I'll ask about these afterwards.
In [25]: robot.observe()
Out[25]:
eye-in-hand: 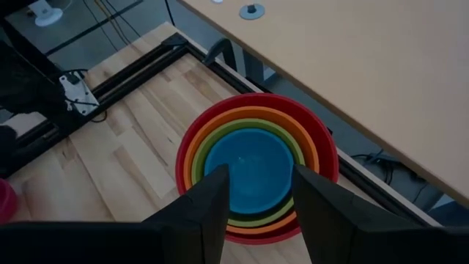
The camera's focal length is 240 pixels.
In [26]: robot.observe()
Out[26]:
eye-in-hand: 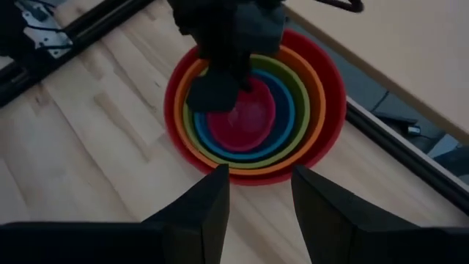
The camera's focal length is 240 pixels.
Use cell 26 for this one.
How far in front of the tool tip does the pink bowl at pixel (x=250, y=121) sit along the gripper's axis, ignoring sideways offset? 27.7 centimetres
